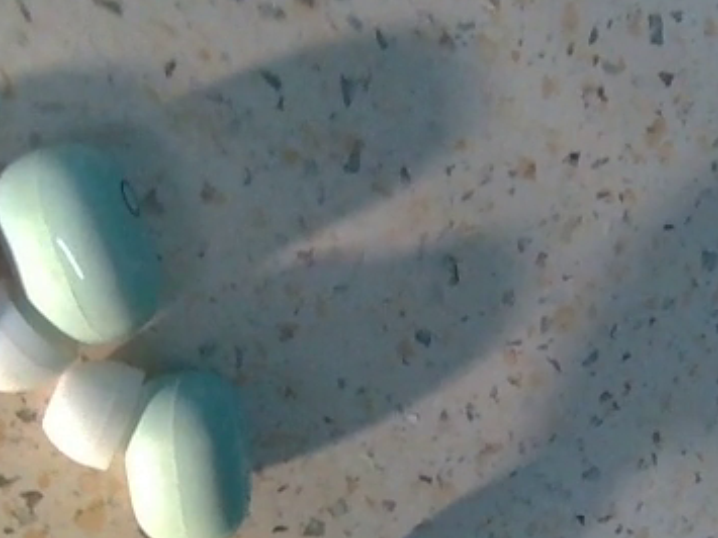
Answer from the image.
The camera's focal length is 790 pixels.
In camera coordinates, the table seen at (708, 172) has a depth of 5.4 in.
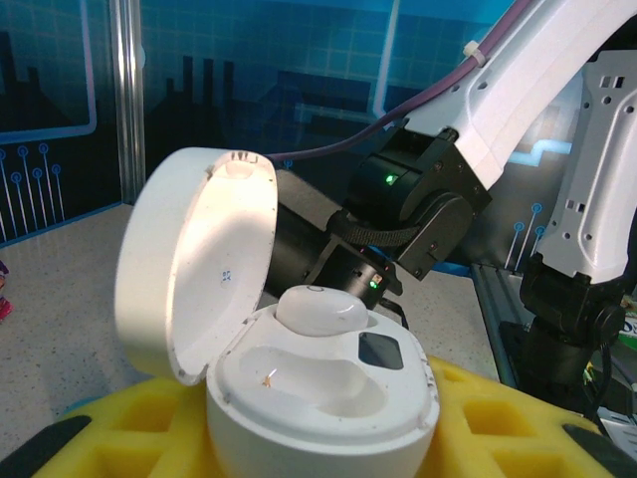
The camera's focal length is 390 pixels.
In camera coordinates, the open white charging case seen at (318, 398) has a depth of 2.3 in.
